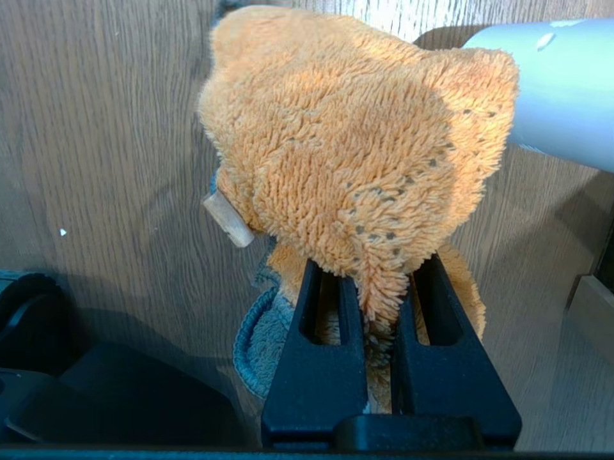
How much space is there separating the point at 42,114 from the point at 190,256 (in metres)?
0.20

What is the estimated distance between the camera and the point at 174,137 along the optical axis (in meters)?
0.41

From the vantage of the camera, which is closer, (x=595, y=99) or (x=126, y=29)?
(x=595, y=99)

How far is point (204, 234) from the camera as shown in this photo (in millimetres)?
446

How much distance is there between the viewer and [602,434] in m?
0.47

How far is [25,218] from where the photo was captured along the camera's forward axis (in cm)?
46.3

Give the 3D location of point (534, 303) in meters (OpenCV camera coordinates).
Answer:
(0.238, 0.077, 0.413)

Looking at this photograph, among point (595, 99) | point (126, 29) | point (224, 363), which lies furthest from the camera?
point (224, 363)

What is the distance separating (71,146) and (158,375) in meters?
0.27

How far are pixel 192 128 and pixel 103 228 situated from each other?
154 millimetres

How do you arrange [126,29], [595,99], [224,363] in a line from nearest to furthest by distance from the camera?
1. [595,99]
2. [126,29]
3. [224,363]

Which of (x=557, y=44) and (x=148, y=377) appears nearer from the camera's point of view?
(x=557, y=44)

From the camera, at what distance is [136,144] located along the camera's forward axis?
1.366 ft

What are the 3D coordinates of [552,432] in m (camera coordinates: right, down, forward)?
(0.299, 0.246, 0.476)

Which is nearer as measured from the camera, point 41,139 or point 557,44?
point 557,44

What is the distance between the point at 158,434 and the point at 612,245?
1.569ft

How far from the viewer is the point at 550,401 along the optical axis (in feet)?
1.51

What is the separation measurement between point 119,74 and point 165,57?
48 mm

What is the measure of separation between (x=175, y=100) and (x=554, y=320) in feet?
1.45

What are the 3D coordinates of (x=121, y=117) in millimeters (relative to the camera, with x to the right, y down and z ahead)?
(-178, -108, 408)

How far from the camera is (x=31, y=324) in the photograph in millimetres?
424

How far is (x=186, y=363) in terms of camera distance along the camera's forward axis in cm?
51.4

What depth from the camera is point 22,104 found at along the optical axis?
413mm
